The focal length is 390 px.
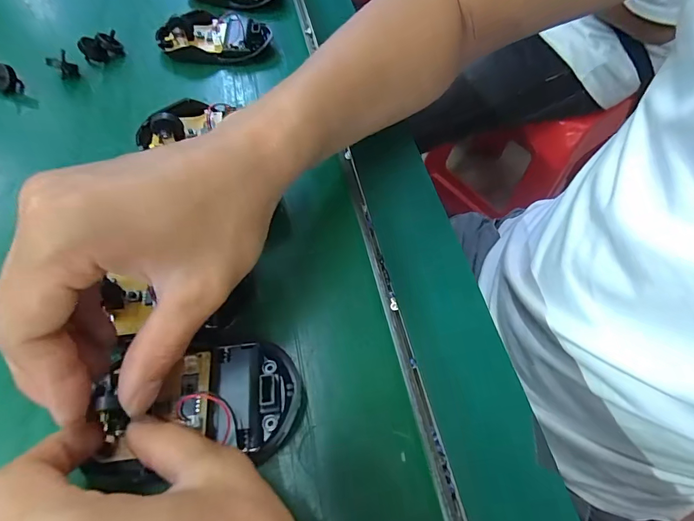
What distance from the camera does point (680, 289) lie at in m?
0.188

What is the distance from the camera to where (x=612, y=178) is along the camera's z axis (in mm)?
235

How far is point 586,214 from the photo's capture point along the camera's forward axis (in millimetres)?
263

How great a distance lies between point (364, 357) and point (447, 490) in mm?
86

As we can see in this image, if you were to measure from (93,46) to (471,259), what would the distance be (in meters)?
0.408

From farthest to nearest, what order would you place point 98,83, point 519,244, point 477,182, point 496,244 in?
1. point 477,182
2. point 496,244
3. point 519,244
4. point 98,83

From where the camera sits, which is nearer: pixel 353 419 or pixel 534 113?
pixel 353 419

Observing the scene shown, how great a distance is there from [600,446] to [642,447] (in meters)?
0.033

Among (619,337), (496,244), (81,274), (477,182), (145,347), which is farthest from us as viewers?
(477,182)

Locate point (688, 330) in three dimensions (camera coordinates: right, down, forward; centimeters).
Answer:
(17.1, 3.5, 18.9)

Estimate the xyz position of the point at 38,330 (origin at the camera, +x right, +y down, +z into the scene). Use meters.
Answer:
(-0.102, 0.023, 0.136)

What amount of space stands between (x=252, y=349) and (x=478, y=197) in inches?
35.33

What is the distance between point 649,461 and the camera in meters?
0.266

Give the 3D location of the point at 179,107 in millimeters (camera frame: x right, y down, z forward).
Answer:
(-121, -112, 288)

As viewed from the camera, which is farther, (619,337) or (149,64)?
(149,64)

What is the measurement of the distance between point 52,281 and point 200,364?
0.282 ft

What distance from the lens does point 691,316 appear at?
0.186 m

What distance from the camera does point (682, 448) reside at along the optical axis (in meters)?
0.235

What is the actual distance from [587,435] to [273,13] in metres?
0.464

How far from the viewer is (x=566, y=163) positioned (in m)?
0.802

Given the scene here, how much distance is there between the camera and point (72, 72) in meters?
0.319

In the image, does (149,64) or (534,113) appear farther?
(534,113)

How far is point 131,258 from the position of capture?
0.461ft
